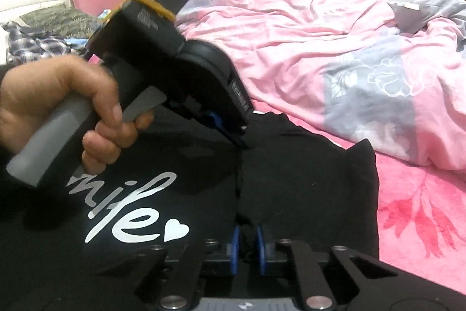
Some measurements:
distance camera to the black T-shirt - 20cm
